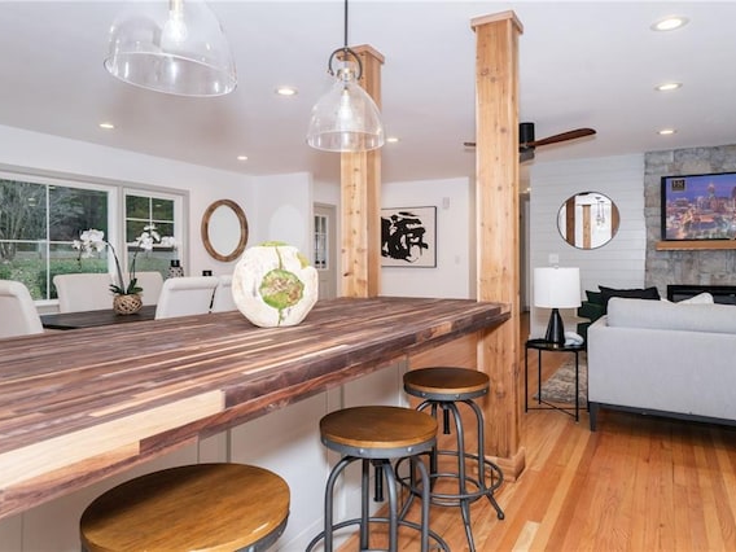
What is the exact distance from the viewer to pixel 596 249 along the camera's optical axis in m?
6.11

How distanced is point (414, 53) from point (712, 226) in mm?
4384

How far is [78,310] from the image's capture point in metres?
4.17

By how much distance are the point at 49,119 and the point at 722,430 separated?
5.86 meters

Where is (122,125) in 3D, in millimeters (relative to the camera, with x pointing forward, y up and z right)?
(4703, 1390, -2259)

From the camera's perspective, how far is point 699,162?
5.57m

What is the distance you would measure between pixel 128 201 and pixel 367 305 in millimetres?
4661

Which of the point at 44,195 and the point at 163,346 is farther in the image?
the point at 44,195

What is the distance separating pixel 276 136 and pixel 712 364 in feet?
13.7

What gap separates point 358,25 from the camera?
8.69 ft

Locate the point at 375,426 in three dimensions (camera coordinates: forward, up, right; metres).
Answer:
(1.57, -0.47, 0.02)

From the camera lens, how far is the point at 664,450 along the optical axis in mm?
2989

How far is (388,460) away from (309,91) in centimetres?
300

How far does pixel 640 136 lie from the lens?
508 cm

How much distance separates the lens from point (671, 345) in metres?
3.02

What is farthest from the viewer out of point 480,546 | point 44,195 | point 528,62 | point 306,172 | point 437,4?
point 306,172

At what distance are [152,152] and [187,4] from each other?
4916 mm

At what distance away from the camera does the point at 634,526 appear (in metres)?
2.13

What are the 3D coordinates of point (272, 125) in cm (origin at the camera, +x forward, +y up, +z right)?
(471, 141, -88)

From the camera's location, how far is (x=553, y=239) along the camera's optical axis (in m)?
6.42

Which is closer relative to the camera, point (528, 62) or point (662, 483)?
point (662, 483)

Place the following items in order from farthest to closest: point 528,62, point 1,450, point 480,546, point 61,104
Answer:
1. point 61,104
2. point 528,62
3. point 480,546
4. point 1,450
